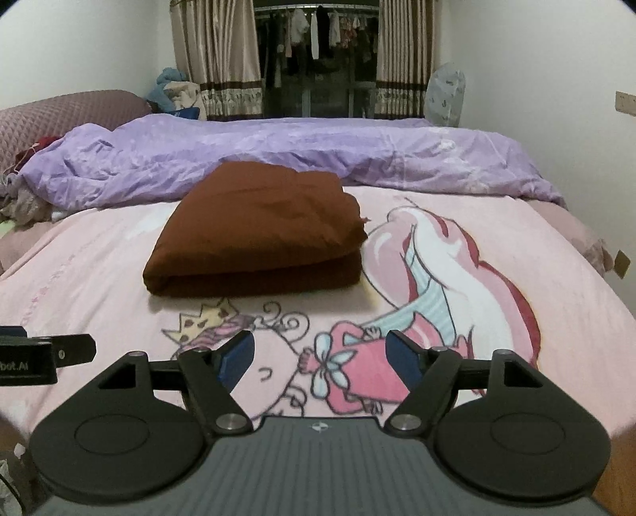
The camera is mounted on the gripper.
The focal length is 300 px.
> From this vantage point, how far off is the surface at [287, 22] in mm? No need to be exact. Use a full sentence.
The camera is separated from the surface at [287, 22] by 2248 millimetres.
> Report the depth value at the surface at [444, 371]. Report lengths in mm. No need to be exact. Use a full sentence.
The depth at the surface at [444, 371] is 76 millimetres.
> how far is it the surface at [485, 201] to the surface at [314, 45]
Report lengths in mm. No need to be exact. Use a full sentence.
distance from the surface at [485, 201] to the surface at [314, 45] is roughly 2729 millimetres
> Estimate how far from the lens the surface at [561, 273] is. Report lengths in mm. No need to be exact. Use a full sentence.
The surface at [561, 273] has a depth from the camera of 378 millimetres.
> Next, the distance between the surface at [287, 22] and the surface at [444, 371]. Report lengths in mm. No need to be exact. Use a full sentence.
Measured point to point, the surface at [287, 22] and the surface at [444, 371] are 3353 millimetres apart.
> Say the depth of the surface at [168, 247]. Report lengths in mm. No need to be exact. Use a full sentence.
The depth of the surface at [168, 247] is 322 millimetres.
> Can you see whether the surface at [545, 209] or the surface at [314, 45] is farther from the camera? Use a full sentence.
Comparing the surface at [314, 45] and the surface at [545, 209], the more distant object is the surface at [314, 45].
> Along the viewing direction, how far away is the surface at [485, 201] in mm? No need to be exact. Use a full sentence.
From where the picture was taken, the surface at [485, 201] is about 624 millimetres away.
